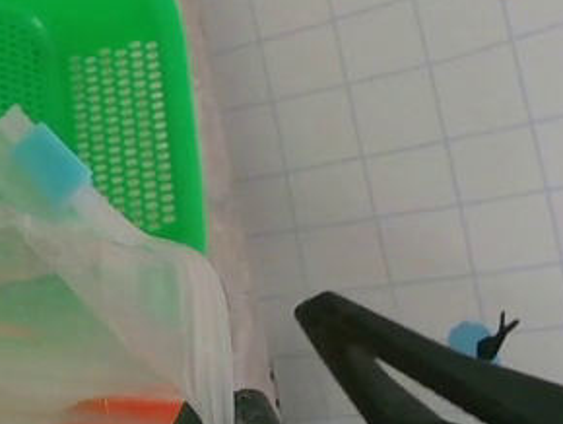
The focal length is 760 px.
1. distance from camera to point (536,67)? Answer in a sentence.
It's about 723 mm away.
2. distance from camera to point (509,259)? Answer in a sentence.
It's about 753 mm away.
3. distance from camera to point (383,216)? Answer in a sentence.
It's about 797 mm away.
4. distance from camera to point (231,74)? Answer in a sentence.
It's about 848 mm away.
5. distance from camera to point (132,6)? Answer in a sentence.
It's about 534 mm away.
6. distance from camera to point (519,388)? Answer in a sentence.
It's about 176 mm away.
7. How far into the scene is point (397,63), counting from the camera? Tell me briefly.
Somewhere near 774 mm.
